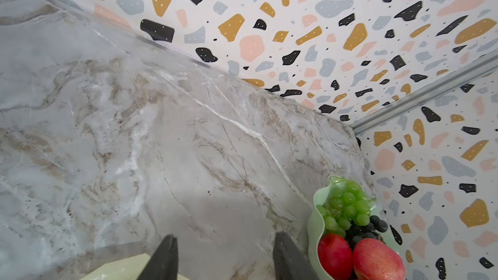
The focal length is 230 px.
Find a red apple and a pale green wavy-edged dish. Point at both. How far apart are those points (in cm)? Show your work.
Red apple: pixel (335, 254), depth ≈ 33.8 cm
Pale green wavy-edged dish: pixel (316, 224), depth ≈ 34.7 cm
Gap across the image ≈ 4.4 cm
Depth gap = 34.7 − 33.8 = 0.9 cm
Distance = √(gap across the image² + depth gap²) = √(4.4² + 0.9²) = 4.5 cm
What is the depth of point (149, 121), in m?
0.318
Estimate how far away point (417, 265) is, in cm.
58.0
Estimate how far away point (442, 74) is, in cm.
58.0
